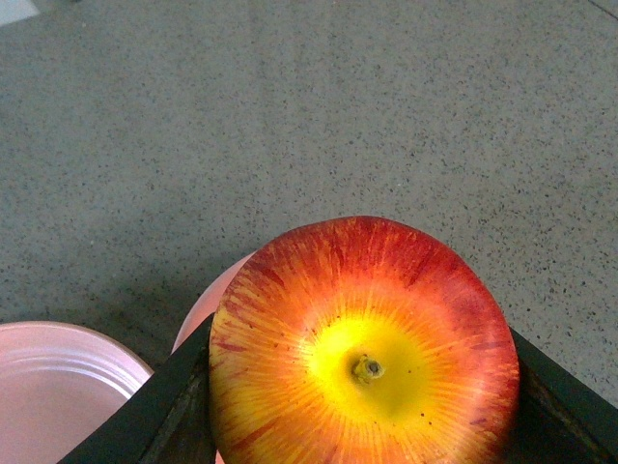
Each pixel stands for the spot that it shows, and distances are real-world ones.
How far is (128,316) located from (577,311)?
27.5cm

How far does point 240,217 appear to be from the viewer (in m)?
0.268

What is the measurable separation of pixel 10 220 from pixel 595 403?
13.08 inches

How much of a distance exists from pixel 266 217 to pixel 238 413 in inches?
8.00

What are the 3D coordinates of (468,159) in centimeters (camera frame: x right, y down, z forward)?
(12.1, -5.9, 29.0)

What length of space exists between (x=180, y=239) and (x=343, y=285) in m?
0.206

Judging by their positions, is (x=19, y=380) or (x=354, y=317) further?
(x=19, y=380)

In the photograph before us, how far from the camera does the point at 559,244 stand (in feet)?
0.844

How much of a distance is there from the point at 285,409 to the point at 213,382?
0.016m

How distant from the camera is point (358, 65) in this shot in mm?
343

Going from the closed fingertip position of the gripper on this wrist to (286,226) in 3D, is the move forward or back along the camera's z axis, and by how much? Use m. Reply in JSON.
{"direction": "forward", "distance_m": 0.163}

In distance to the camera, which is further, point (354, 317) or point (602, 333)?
point (602, 333)

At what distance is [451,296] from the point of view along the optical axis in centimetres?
7.7

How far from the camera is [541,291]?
242mm

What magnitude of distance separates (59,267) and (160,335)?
0.089 metres

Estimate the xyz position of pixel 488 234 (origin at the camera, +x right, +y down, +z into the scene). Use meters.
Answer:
(0.122, -0.002, 0.260)

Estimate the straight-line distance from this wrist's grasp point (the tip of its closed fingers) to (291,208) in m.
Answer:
0.176

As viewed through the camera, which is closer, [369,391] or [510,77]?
[369,391]

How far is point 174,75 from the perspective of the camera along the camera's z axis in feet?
1.110

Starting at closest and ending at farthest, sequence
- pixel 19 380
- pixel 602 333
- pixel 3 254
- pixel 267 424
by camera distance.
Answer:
pixel 267 424, pixel 19 380, pixel 602 333, pixel 3 254

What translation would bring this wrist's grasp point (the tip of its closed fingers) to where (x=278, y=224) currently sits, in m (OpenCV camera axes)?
(-0.030, -0.030, 0.164)

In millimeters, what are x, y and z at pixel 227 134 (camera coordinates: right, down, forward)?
(-65, -81, 305)

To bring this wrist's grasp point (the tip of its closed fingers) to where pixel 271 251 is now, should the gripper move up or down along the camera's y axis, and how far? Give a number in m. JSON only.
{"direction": "up", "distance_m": 0.018}

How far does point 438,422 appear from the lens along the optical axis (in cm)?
6.9

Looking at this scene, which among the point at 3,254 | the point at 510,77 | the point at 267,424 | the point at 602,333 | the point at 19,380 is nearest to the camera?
the point at 267,424

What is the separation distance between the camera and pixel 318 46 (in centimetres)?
35.5

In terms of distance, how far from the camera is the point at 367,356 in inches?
2.97
